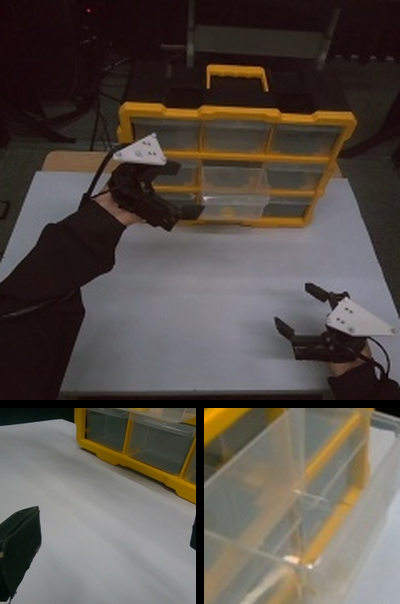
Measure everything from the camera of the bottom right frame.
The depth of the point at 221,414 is 8.3 in.
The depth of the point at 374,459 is 9.9 in.
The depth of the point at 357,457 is 10.1 in.
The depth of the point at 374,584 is 15.1 in.
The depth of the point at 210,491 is 7.9 in.
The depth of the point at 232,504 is 8.7 in.
